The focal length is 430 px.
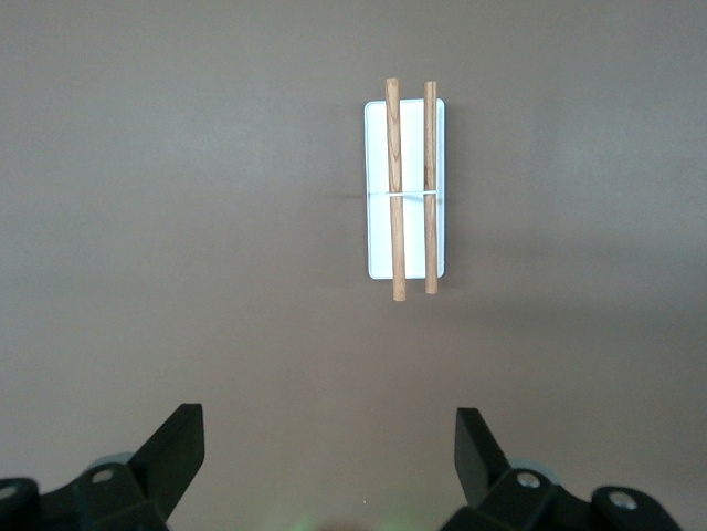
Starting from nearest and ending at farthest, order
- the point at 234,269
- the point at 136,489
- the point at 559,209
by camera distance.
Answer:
the point at 136,489 → the point at 559,209 → the point at 234,269

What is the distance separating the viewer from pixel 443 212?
58.9 cm

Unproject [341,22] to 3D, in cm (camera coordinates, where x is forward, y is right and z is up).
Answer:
(55.9, -2.0, 32.5)

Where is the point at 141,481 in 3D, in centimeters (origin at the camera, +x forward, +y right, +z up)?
(11.3, -5.7, -5.6)

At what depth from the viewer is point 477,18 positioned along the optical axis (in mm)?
548

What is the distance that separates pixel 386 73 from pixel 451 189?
0.178 metres

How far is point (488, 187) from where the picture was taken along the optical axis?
58.6 centimetres

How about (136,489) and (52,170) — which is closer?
(136,489)

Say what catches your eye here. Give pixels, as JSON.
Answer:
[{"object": "rack", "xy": [405, 188]}]

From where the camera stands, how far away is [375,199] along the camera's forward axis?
1.946ft

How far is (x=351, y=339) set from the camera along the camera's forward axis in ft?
2.095

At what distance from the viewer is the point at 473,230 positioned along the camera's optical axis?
598mm

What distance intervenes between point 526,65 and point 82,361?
0.783 metres

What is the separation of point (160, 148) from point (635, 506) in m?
0.653

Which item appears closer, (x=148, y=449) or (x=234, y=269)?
(x=148, y=449)

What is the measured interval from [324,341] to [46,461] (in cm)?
52.2

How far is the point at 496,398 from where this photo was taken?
0.641 meters

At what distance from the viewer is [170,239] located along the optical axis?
62.8 centimetres
